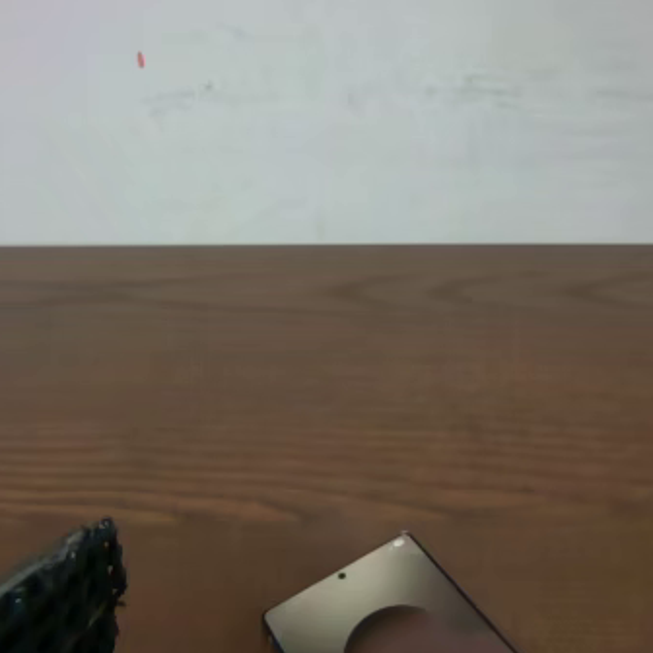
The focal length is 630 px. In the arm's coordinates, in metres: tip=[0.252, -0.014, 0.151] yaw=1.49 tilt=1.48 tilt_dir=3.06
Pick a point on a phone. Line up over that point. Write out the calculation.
Phone: pixel (381, 630)
Going straight down, the gripper lands: below the image
Offset right in the image ≈ -0.010 m
Offset up in the image ≈ 0.092 m
Image right, in the arm's axes = (cos(yaw), sin(yaw)) = (cos(1.49), sin(1.49)) = (0.081, 0.997)
Image up, in the arm's axes = (-sin(yaw), cos(yaw)) = (-0.997, 0.081)
Move = offset right × image right + offset up × image up = -0.010 × (0.081, 0.997) + 0.092 × (-0.997, 0.081) = (-0.093, -0.003) m
New position = tip + move = (0.252, -0.014) + (-0.093, -0.003) = (0.159, -0.017) m
Distance to move = √((-0.093)² + (-0.003)²) = 0.093 m
Lined up before the move (within 0.02 m)? 0.093 ≥ 0.02, so no
